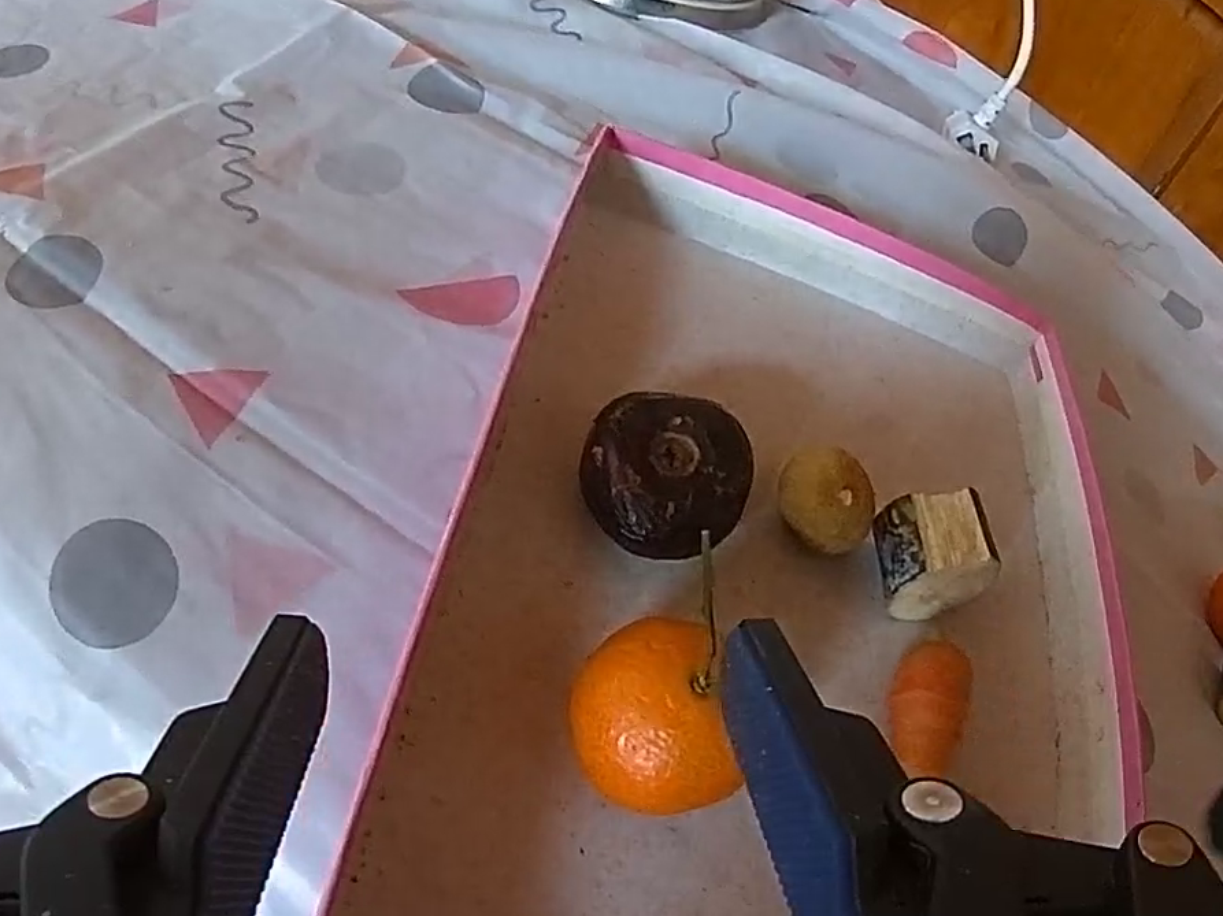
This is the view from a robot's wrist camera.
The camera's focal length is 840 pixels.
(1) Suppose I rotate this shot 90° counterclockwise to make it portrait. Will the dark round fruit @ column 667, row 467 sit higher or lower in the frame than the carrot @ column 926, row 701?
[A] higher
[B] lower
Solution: [B] lower
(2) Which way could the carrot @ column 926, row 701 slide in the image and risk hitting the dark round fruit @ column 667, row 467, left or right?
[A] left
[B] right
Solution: [A] left
